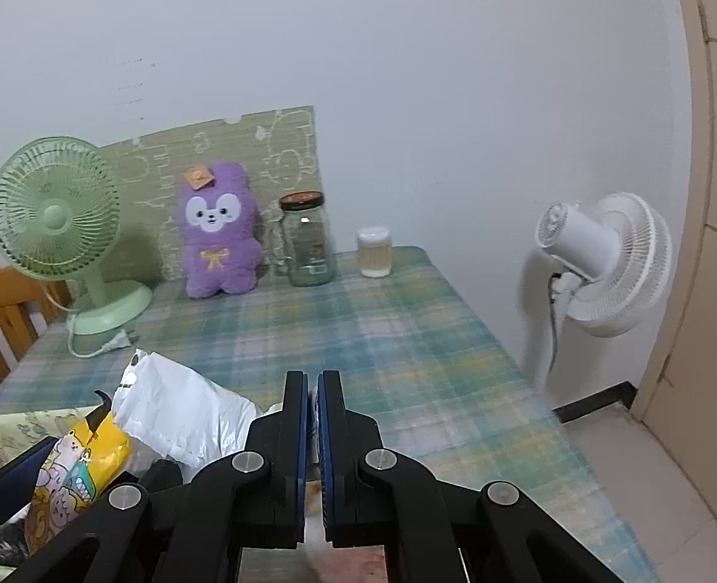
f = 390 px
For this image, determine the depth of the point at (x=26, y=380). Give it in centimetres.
Approx. 40.7 centimetres
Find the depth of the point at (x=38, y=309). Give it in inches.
Approx. 25.1 inches
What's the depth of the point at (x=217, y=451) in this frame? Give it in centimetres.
Approx. 11.2 centimetres
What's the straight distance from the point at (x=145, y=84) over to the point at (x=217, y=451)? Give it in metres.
Approx. 0.660 metres
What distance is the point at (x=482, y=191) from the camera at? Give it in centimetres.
Approx. 73.3 centimetres
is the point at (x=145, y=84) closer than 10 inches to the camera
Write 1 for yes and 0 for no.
0
